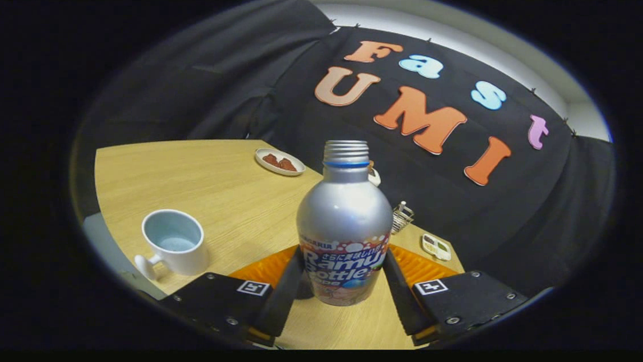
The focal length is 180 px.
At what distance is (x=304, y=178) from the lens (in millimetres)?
733

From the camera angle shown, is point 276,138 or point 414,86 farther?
point 276,138

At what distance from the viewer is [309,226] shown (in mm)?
108

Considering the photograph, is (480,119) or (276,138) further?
(276,138)

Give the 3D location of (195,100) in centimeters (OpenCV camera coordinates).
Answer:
(-55.7, -38.9, 57.3)

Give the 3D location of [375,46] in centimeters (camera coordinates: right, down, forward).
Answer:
(27.4, -86.6, 71.5)

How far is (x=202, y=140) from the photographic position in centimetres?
54.7

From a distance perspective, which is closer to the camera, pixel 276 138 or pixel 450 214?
pixel 450 214

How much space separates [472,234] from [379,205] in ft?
3.058

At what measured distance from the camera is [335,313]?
0.707ft

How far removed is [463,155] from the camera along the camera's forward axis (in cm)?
63.4

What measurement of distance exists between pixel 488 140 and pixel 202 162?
112.2 cm

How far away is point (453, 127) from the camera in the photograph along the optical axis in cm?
63.5

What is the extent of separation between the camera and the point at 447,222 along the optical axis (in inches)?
27.49

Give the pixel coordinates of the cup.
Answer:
(174,242)

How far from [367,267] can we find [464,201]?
82.7 cm

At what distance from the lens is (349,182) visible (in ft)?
0.355

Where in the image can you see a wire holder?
(402, 215)

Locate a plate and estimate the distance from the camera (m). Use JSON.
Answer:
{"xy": [279, 161], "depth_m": 0.736}

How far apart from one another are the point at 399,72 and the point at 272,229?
935 mm

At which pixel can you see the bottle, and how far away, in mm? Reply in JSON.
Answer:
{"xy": [343, 221], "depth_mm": 99}

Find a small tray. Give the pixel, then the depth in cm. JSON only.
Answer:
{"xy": [436, 247], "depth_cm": 59.8}
